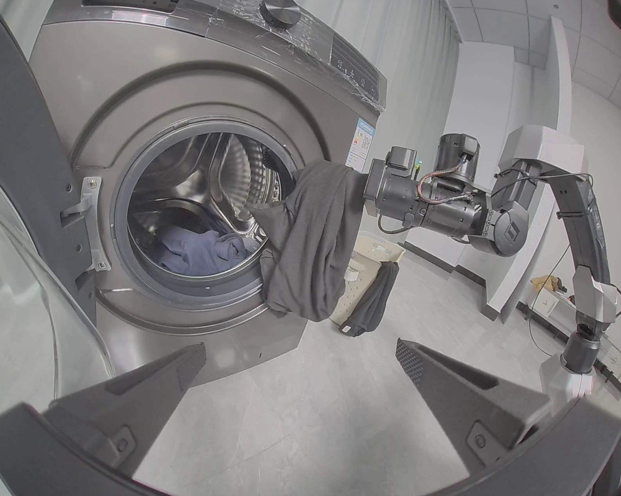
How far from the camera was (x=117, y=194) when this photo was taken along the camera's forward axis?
18.0 centimetres

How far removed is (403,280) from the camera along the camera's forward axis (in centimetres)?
155.8

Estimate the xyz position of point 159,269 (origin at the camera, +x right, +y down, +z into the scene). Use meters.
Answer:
(-0.285, 0.042, 0.323)

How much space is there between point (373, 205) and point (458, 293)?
6.539 feet

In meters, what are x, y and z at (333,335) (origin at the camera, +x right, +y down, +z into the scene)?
(0.100, 0.363, 0.807)

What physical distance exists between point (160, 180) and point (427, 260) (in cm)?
273.4

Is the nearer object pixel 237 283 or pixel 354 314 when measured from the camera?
pixel 237 283

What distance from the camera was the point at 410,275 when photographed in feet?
5.631

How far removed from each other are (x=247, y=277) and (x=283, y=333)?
9.39 inches

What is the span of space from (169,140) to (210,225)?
407 millimetres

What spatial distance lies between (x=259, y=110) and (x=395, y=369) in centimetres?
92.5

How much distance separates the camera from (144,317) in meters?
0.274

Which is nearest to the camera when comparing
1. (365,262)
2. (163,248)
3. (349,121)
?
(349,121)

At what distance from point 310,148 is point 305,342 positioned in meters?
0.664

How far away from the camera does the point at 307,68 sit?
0.807ft

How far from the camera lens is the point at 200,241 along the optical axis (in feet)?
1.463

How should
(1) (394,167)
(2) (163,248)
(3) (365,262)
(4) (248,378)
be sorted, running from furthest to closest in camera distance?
(3) (365,262) > (4) (248,378) > (2) (163,248) > (1) (394,167)

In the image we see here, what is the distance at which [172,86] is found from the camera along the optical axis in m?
0.167

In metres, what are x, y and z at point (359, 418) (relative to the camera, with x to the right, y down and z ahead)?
(0.154, 0.514, 0.496)

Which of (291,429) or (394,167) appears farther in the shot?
(291,429)

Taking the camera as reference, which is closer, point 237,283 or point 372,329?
point 237,283

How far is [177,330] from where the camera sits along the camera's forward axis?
325mm

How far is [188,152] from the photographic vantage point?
1.417ft
